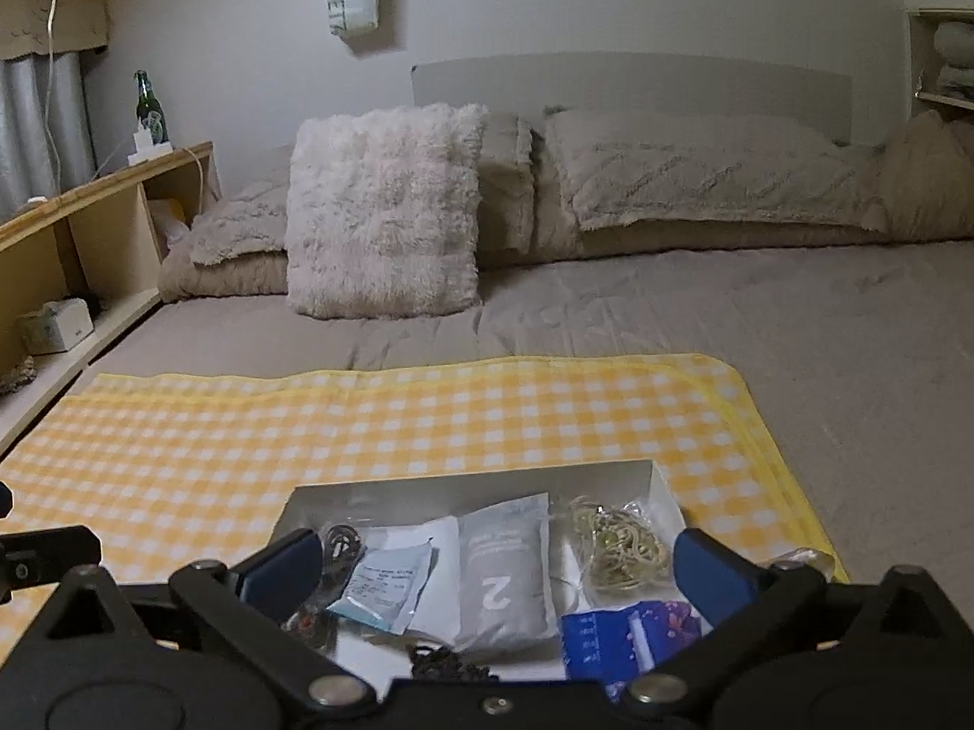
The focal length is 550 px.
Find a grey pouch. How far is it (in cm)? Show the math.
Position in the image: (506, 579)
Endpoints: (459, 577), (547, 572)
Size in the image = √((547 - 459)² + (577 - 572)²) = 88 px
Actual size ≈ 6.5 cm
Depth = focal length × actual size / size in the image = 550 × 6.5 / 88 = 40.6 cm
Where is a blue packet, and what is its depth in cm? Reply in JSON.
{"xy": [627, 636], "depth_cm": 29.6}
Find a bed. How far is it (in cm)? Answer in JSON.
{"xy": [857, 344], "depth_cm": 64.1}
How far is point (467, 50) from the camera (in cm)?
109.8
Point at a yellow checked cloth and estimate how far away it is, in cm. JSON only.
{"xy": [269, 431], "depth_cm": 62.3}
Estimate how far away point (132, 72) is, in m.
1.046
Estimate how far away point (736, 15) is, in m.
1.012
